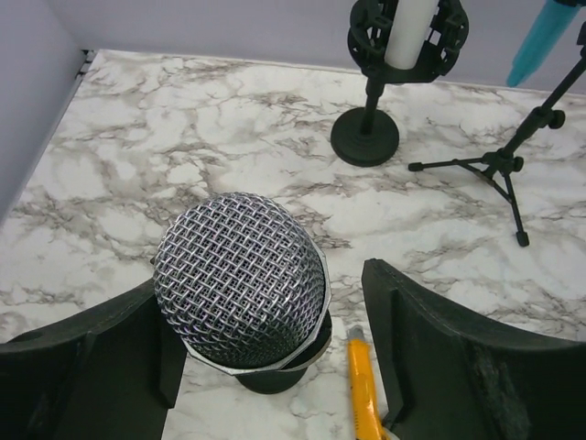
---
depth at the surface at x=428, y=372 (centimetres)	8
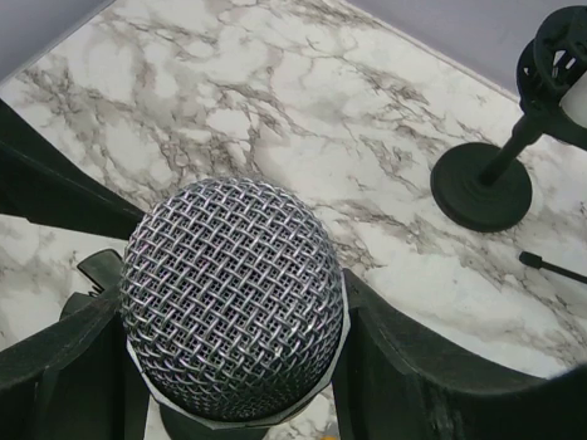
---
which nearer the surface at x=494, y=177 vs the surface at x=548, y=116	surface at x=548, y=116
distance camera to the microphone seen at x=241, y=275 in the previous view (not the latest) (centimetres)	11
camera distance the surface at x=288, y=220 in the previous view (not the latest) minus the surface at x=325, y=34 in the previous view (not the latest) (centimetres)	-49
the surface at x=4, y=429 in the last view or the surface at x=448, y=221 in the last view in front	surface at x=4, y=429 in the last view
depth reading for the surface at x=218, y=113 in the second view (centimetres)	60
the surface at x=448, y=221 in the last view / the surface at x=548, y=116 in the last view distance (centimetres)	24
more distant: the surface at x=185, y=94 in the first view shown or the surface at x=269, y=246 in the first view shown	surface at x=185, y=94 in the first view shown
